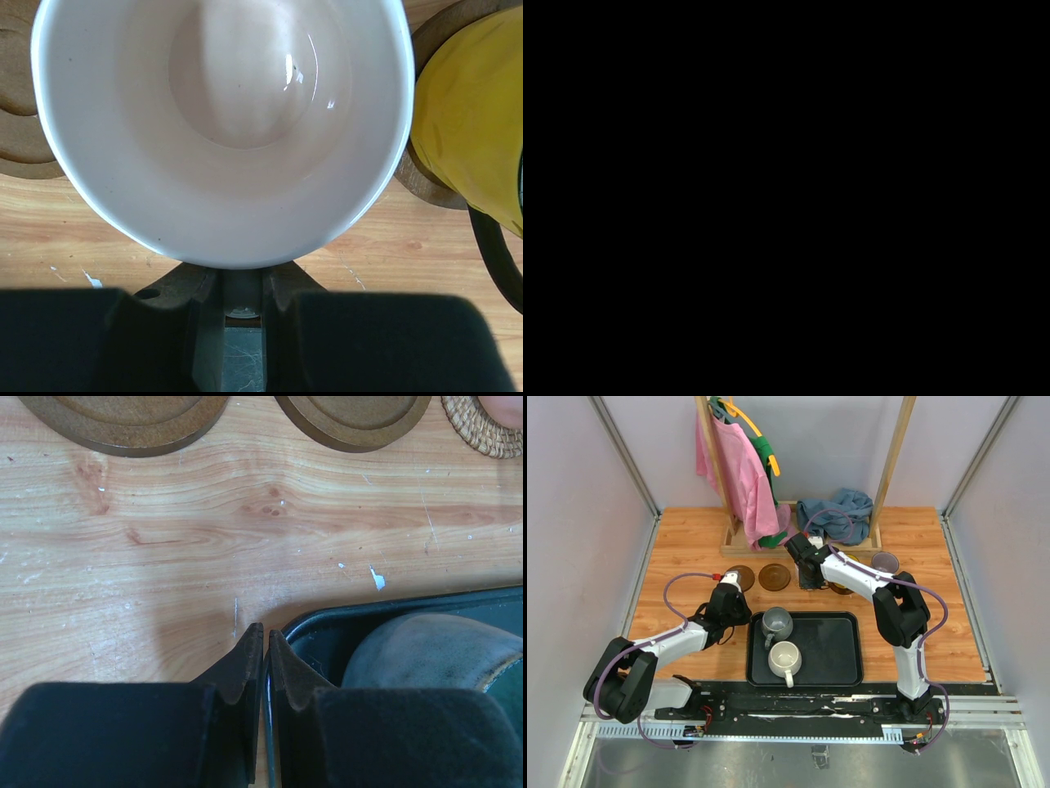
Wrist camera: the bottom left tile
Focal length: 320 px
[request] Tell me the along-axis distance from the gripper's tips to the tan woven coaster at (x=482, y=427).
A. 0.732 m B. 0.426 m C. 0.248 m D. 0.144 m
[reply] D
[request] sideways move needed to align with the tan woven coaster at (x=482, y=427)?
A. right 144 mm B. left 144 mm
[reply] A
